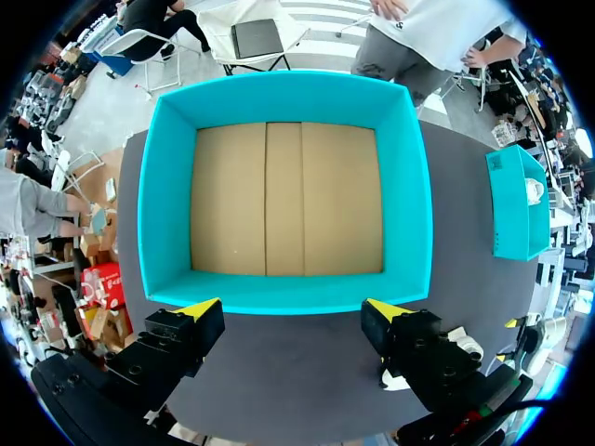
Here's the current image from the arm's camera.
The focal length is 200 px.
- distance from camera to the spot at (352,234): 333 mm
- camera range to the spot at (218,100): 244 mm
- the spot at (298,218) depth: 331 mm
